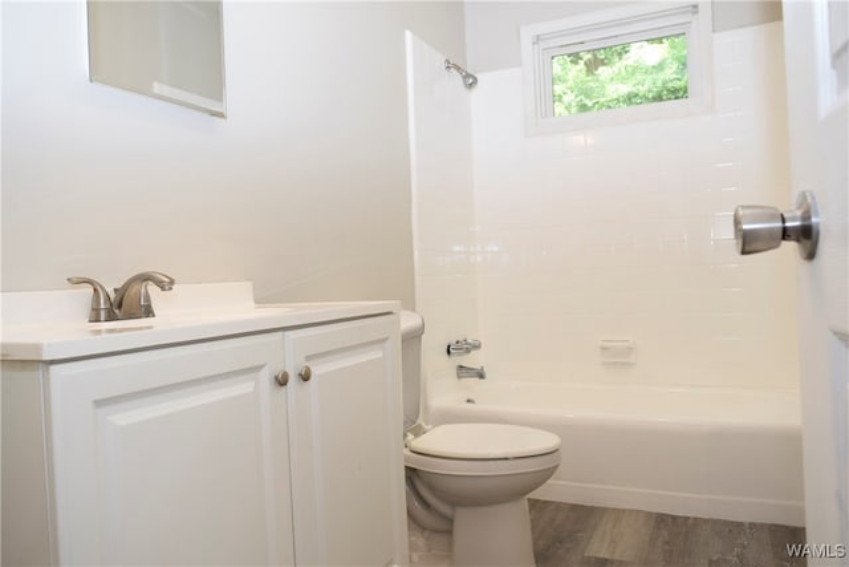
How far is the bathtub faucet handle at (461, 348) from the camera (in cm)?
317.4
